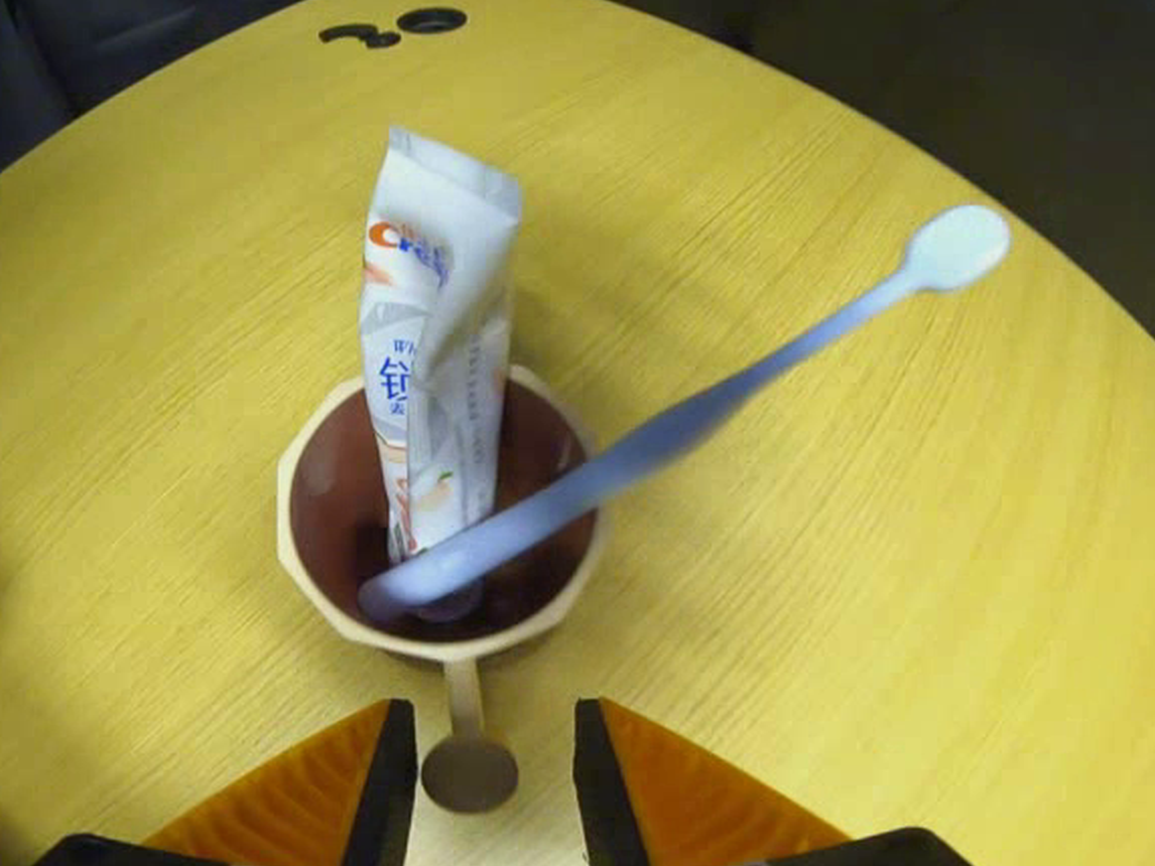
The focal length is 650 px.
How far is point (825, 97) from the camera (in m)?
0.348
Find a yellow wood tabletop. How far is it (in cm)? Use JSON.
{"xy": [910, 538], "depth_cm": 23.8}
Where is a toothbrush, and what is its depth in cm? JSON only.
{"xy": [698, 415], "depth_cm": 12.4}
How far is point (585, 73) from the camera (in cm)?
36.3
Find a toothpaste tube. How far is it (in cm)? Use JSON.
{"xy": [428, 315], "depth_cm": 12.6}
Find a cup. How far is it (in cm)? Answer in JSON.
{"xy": [345, 496], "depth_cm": 17.5}
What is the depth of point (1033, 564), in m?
0.225
